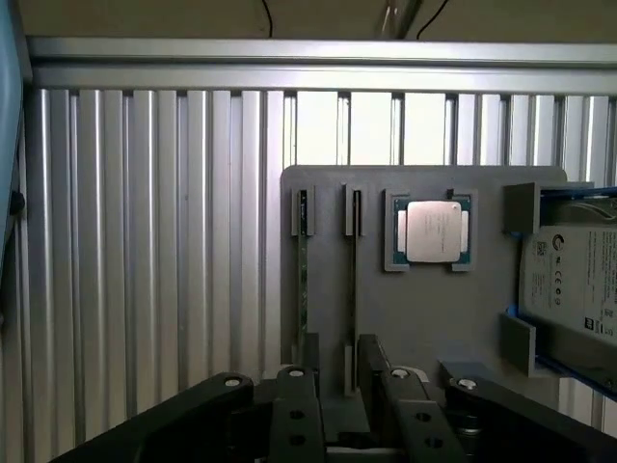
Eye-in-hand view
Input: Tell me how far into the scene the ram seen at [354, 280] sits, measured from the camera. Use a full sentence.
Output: Looking through the camera, the ram seen at [354, 280] is about 27.4 centimeters away.
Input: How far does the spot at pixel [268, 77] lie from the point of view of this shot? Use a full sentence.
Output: In camera coordinates, the spot at pixel [268, 77] has a depth of 27.8 centimeters.
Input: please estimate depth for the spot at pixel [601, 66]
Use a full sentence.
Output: The camera sees the spot at pixel [601, 66] at a depth of 27.7 centimeters.
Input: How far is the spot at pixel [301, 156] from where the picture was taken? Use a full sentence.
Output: Along the camera's viewing axis, the spot at pixel [301, 156] is 28.0 centimeters out.
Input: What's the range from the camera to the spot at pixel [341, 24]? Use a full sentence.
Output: The camera depth at the spot at pixel [341, 24] is 109.5 centimeters.
